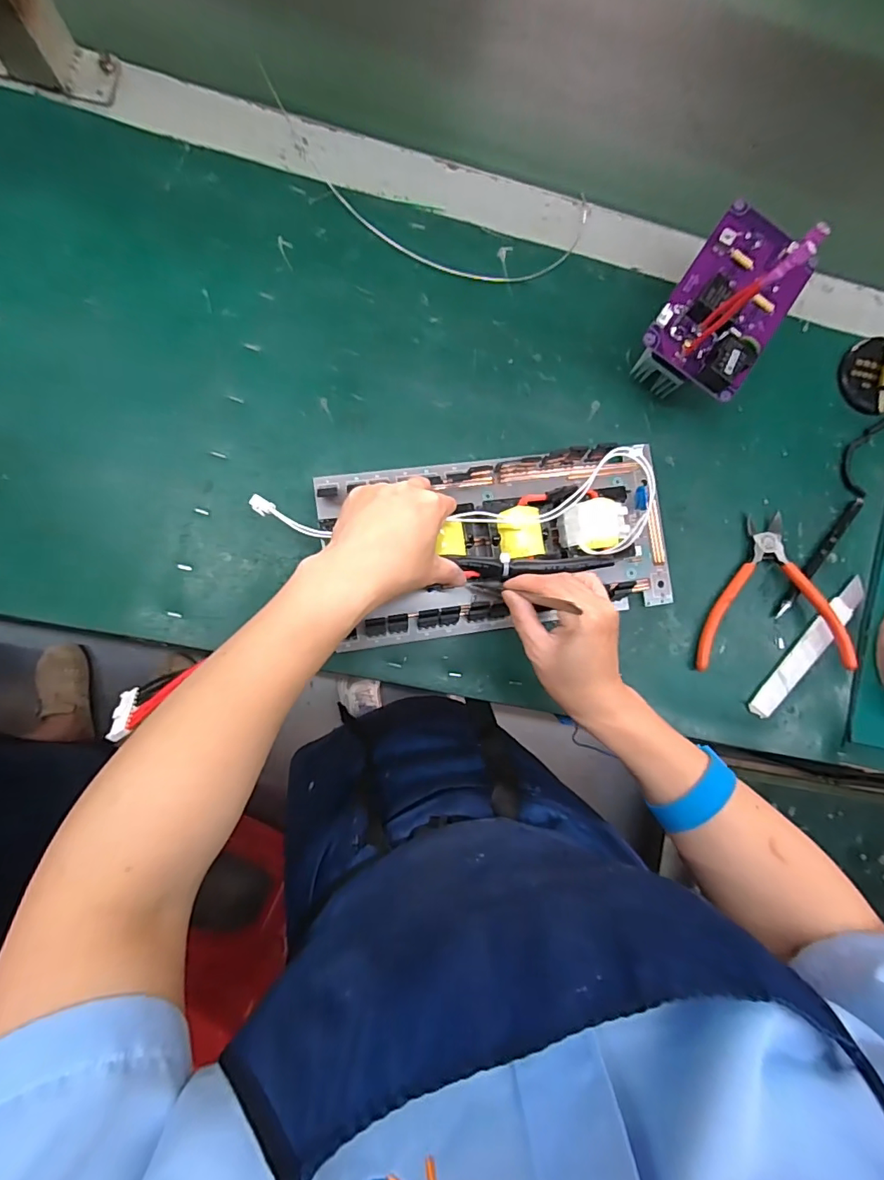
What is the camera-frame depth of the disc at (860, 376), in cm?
46.2
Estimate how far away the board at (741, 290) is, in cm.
41.2
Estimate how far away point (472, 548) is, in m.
0.36
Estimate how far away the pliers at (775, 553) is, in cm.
43.7
